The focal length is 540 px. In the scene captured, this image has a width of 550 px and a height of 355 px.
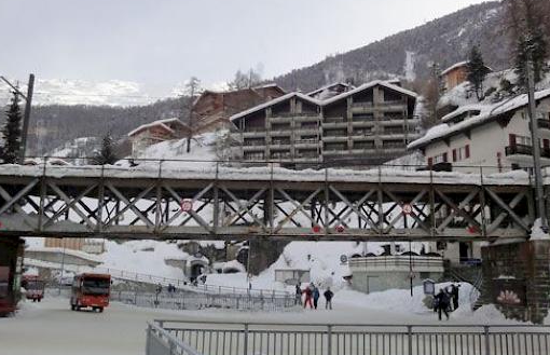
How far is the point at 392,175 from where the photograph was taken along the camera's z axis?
27.0 m

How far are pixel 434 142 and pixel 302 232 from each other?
132ft

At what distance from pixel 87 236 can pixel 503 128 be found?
40984mm

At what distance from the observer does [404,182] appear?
27026 millimetres

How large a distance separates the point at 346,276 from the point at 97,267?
105ft

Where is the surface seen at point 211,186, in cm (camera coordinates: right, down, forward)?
(-310, 43, 2644)

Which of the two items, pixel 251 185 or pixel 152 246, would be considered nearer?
pixel 251 185

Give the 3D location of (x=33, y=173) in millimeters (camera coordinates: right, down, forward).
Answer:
(-11537, -204, 25727)

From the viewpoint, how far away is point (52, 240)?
76158 mm

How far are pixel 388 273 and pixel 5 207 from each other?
3562cm

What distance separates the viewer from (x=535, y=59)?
64323 millimetres

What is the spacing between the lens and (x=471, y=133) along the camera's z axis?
2218 inches

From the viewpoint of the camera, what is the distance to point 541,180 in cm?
2652

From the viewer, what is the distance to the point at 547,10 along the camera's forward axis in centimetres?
6537

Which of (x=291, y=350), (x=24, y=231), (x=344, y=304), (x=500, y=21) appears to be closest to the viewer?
(x=291, y=350)

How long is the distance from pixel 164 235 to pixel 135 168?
3.58 meters

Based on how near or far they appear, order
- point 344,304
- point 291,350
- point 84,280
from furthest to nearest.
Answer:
point 344,304 → point 84,280 → point 291,350

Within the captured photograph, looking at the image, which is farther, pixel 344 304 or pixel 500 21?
pixel 500 21

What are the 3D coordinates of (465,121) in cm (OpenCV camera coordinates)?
(1982, -583, 5622)

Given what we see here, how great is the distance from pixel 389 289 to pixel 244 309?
16.2 meters

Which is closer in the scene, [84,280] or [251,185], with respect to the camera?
[251,185]

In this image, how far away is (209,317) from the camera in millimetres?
31416

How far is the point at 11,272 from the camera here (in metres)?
29.2
